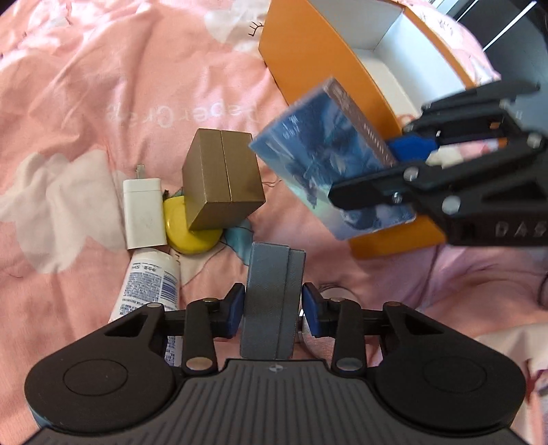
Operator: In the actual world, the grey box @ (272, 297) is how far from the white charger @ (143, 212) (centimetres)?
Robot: 11.9 cm.
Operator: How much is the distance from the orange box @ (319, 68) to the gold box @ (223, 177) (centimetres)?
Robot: 13.1 cm.
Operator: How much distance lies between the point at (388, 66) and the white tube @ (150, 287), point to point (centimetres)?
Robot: 44.9 cm.
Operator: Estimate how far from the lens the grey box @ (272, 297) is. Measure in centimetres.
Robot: 14.8 cm.
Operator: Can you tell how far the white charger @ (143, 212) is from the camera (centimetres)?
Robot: 18.1 cm.
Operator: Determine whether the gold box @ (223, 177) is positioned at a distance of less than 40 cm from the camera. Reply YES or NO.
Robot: YES.
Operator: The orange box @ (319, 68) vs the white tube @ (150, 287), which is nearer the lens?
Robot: The white tube.
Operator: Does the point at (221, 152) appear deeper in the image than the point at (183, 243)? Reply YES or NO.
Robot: NO.
